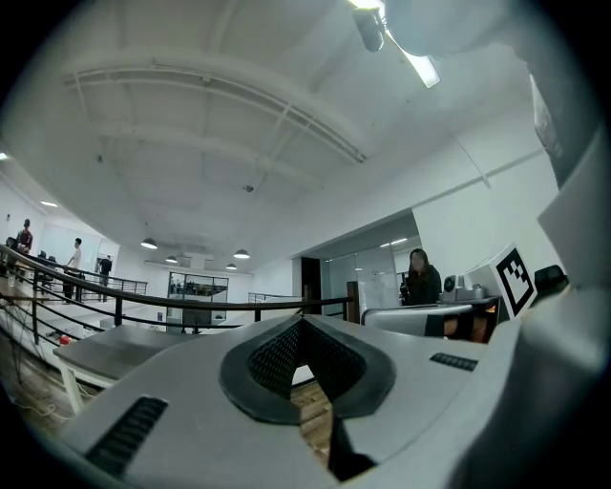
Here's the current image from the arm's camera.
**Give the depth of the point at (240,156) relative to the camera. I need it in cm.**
242.1 cm

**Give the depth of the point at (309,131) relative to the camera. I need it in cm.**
190.9 cm

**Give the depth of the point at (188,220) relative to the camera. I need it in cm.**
472.7 cm

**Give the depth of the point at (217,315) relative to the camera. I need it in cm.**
737.6 cm

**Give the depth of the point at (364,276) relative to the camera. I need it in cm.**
434.1 cm

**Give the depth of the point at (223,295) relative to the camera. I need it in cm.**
678.0 cm

